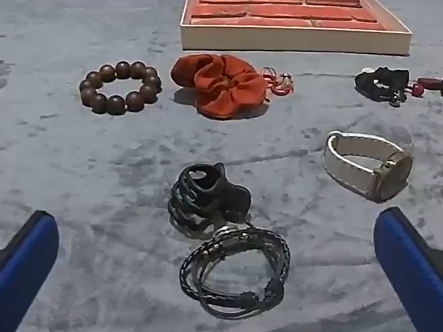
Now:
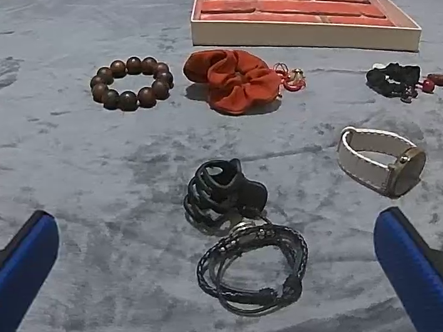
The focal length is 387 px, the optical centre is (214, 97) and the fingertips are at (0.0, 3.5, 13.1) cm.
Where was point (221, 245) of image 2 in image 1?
[204, 248]
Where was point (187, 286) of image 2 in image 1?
[170, 289]
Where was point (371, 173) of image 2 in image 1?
[357, 177]
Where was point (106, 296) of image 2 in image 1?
[90, 297]
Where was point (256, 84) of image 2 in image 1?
[243, 88]
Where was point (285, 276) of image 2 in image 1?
[267, 279]
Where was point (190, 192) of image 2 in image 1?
[174, 196]
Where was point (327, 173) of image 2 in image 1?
[312, 177]
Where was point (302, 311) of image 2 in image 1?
[284, 315]
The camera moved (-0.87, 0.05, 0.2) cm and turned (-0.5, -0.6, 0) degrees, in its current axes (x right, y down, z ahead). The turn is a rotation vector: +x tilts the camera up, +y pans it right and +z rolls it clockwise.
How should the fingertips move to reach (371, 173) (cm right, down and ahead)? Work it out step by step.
Same point in image 1: (357, 177)
Lens distortion: too large to triangulate
Estimated depth ≈ 28.9 cm
Right of the camera ≈ 12.7 cm
Down from the camera ≈ 6.1 cm
From the fingertips = (right, down, depth) − fingertips = (12.7, 6.1, 28.9) − (0.0, 3.5, 13.1) = (12.7, 2.6, 15.8) cm
Would the fingertips close on that exact spot? no
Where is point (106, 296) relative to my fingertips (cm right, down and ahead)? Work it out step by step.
Same point in image 1: (90, 297)
Lens distortion: too large to triangulate
Estimated depth ≈ 21.1 cm
Right of the camera ≈ -6.8 cm
Down from the camera ≈ 12.4 cm
From the fingertips = (right, down, depth) − fingertips = (-6.8, 12.4, 21.1) − (0.0, 3.5, 13.1) = (-6.8, 8.9, 8.0) cm
Would the fingertips close on that exact spot? no
